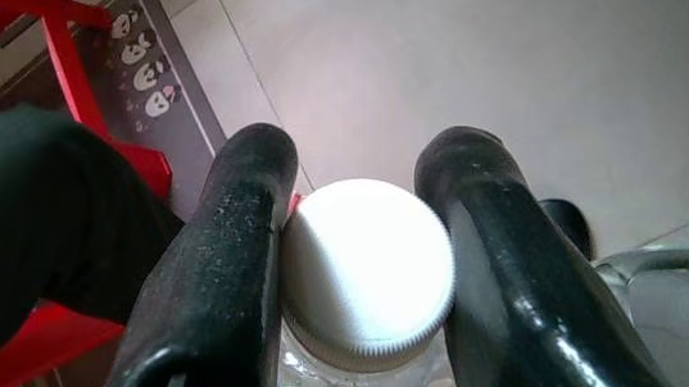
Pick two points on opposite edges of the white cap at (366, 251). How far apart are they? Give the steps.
Actual size ≈ 2.8 cm
Opposite edges: (366, 180), (366, 370)
Apparent size = 370 - 180 = 190 px
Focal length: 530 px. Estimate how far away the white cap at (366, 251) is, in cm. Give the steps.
Distance from the camera = focal length × actual size / apparent size = 530 × 2.8 / 190 = 7.8 cm
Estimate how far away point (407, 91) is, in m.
0.678
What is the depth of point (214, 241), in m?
0.062
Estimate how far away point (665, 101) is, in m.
0.579
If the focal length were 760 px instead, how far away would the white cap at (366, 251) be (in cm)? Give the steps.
Distance from the camera = focal length × actual size / apparent size = 760 × 2.8 / 190 = 11.2 cm
